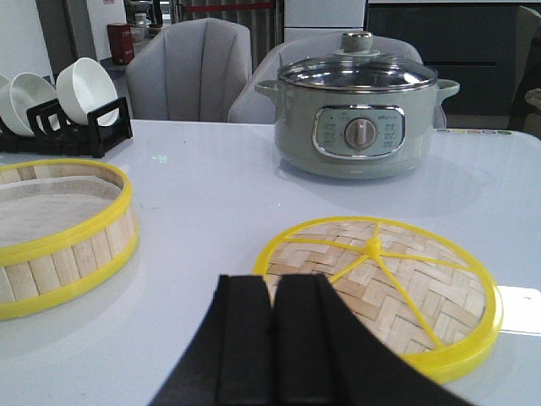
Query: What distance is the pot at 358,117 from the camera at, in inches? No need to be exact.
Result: Roughly 21 in from the viewpoint.
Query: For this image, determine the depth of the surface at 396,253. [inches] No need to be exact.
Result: Roughly 15 in.
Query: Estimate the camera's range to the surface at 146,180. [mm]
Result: The surface at 146,180 sits about 635 mm away.
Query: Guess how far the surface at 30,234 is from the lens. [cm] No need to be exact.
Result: 44 cm, roughly.
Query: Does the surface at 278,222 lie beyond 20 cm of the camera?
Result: yes
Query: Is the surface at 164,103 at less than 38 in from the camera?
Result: no
